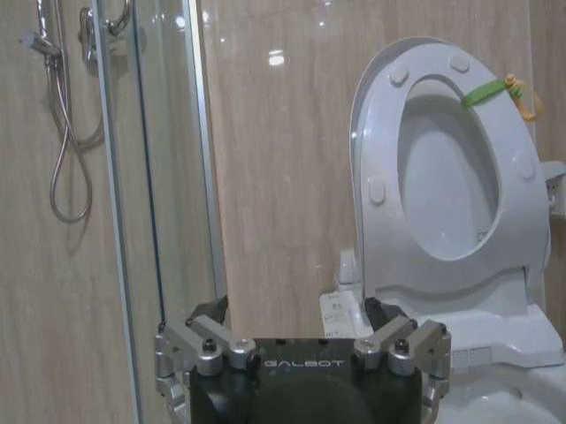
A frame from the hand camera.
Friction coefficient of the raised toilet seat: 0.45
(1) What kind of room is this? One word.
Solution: Bathroom
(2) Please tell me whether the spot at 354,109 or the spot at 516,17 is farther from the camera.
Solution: For the spot at 354,109 versus the spot at 516,17, the deeper object is the spot at 516,17.
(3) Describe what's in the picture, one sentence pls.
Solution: A black and grey robot gripper labelled GALBOT is in front of a white toilet with its seat raised, with a glass panel and a shower hose on the left against beige walls.
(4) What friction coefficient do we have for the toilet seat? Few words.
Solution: 0.45 friction coefficient
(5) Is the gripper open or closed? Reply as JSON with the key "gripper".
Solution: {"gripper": "open"}
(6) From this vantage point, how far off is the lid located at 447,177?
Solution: The distance from the camera to the lid located at 447,177 comes out to 66.9 cm.
